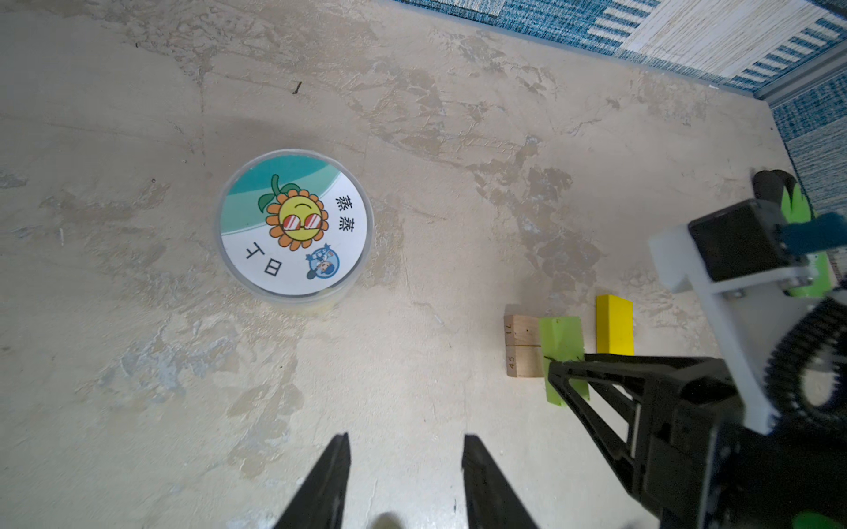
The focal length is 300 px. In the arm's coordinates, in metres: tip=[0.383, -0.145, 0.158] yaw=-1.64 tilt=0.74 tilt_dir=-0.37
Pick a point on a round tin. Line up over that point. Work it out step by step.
Round tin: pixel (293, 224)
Where the gripper would land: (354, 371)
Gap right in the picture ≈ -0.045 m
Gap up in the picture ≈ 0.081 m
Picture right, in the arm's axes = (cos(yaw), sin(yaw)) = (cos(-1.64), sin(-1.64)) = (-0.069, -0.998)
Picture up, in the arm's axes = (-sin(yaw), cos(yaw)) = (0.998, -0.069)
Move = gap right · picture right + gap up · picture up = -0.045 · (-0.069, -0.998) + 0.081 · (0.998, -0.069) = (0.084, 0.039) m
New position = tip + move = (0.383, -0.145) + (0.084, 0.039) = (0.467, -0.106) m
Length of the move = √(0.084² + 0.039²) = 0.093 m
Lined up before the move (within 0.02 m)? 0.093 ≥ 0.02, so no
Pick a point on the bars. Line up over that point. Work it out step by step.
Bars: pixel (522, 346)
Where the gripper would land: (354, 371)
Gap right in the picture ≈ 0.142 m
Gap up in the picture ≈ 0.016 m
Picture right, in the arm's axes = (cos(yaw), sin(yaw)) = (cos(-1.64), sin(-1.64)) = (-0.069, -0.998)
Picture up, in the arm's axes = (-sin(yaw), cos(yaw)) = (0.998, -0.069)
Move = gap right · picture right + gap up · picture up = 0.142 · (-0.069, -0.998) + 0.016 · (0.998, -0.069) = (0.006, -0.143) m
New position = tip + move = (0.383, -0.145) + (0.006, -0.143) = (0.389, -0.288) m
Length of the move = √(0.006² + (-0.143)²) = 0.143 m
Lined up before the move (within 0.02 m)? 0.143 ≥ 0.02, so no
